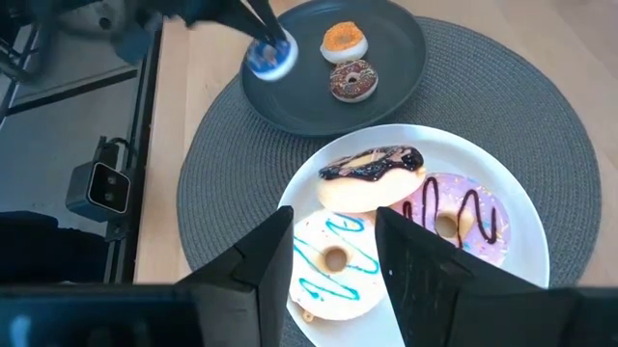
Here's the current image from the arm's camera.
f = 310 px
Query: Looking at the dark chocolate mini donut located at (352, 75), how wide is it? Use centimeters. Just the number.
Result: 4.6
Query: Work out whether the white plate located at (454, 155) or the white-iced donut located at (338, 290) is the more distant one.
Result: white plate
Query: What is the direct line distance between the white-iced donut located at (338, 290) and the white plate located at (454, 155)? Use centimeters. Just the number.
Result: 14.6
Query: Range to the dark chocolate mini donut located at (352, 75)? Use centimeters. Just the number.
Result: 31.3
